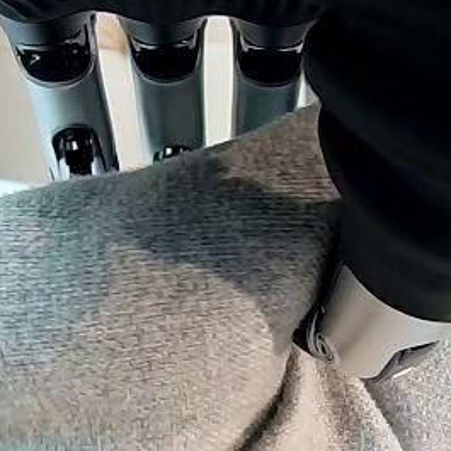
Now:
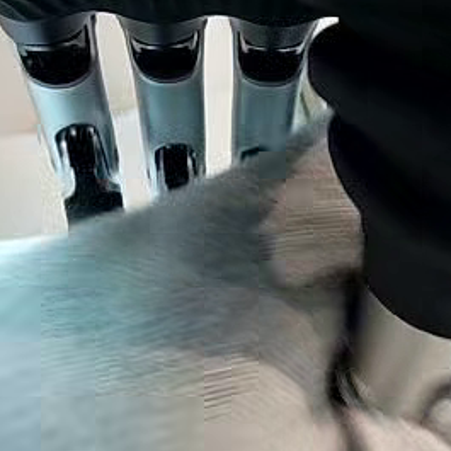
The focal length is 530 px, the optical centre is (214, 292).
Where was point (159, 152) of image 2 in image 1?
on the gripper
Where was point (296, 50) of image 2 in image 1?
on the gripper
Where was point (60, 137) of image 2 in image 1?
on the gripper
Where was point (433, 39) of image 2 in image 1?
on the gripper
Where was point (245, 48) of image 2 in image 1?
on the gripper
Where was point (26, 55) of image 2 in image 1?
on the gripper
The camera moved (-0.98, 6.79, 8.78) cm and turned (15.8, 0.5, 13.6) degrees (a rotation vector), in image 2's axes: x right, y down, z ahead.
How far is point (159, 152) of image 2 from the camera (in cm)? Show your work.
Same point in image 1: it moves with the camera, so can't triangulate
Depth by eye ≈ 15.3 cm
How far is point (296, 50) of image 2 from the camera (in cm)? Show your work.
Same point in image 1: it moves with the camera, so can't triangulate
Depth by eye ≈ 11.7 cm
